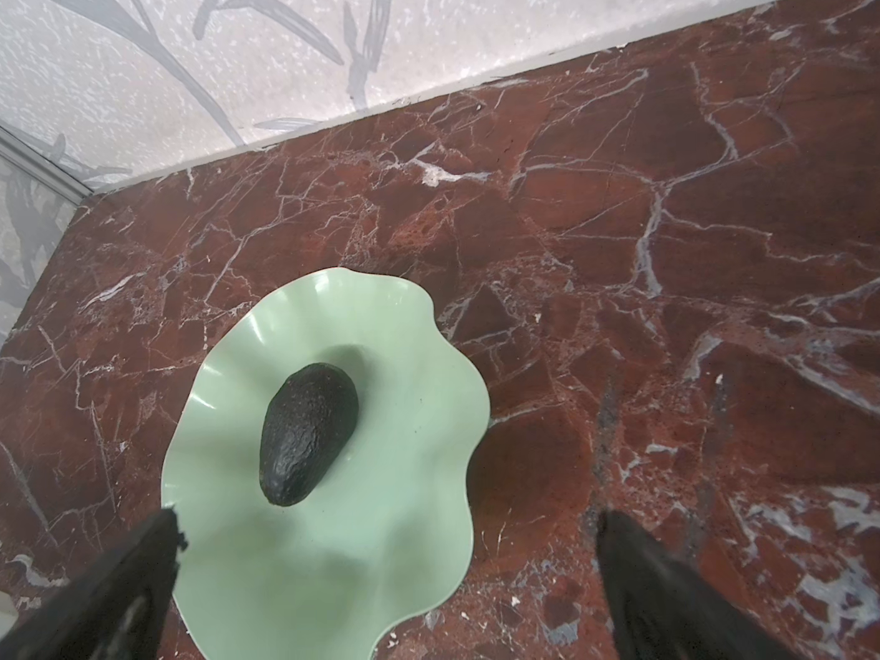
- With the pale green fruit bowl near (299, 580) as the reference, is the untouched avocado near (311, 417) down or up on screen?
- Up
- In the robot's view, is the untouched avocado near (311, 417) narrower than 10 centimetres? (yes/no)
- Yes
